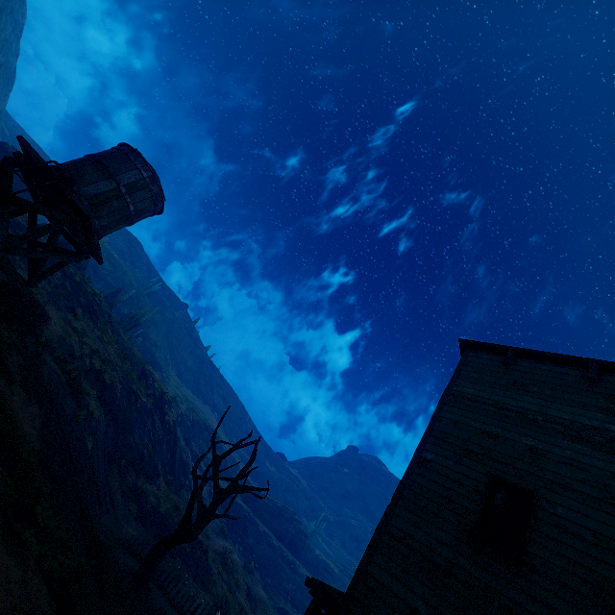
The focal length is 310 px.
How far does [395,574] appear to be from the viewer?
19.2 ft

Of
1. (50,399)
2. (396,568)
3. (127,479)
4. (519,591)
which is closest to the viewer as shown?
(519,591)

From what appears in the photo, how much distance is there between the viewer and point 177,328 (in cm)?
7825

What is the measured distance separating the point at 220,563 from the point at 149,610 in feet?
46.6

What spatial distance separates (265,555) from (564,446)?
46.8 meters

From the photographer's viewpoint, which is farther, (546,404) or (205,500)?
(205,500)

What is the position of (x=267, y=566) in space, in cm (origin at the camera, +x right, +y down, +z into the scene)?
(-519, 3369, 4000)

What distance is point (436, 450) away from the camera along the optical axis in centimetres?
755

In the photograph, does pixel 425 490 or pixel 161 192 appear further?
pixel 161 192

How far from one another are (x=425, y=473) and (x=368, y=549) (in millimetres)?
2048

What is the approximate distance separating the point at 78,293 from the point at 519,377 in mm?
27002

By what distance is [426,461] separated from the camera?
292 inches

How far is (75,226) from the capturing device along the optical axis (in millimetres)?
9250

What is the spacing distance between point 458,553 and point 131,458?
20.9 meters

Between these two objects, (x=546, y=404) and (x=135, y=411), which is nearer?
(x=546, y=404)

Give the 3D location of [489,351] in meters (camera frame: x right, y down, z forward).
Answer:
(5.64, 1.35, 9.52)

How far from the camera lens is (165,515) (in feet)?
64.0

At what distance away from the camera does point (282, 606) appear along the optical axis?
36.1m

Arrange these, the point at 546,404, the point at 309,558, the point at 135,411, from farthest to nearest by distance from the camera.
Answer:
1. the point at 309,558
2. the point at 135,411
3. the point at 546,404

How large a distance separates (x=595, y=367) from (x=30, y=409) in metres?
14.9

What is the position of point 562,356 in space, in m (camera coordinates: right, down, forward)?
(6.86, 1.30, 8.27)

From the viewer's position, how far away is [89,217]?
8.98 m

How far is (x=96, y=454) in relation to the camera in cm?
1418
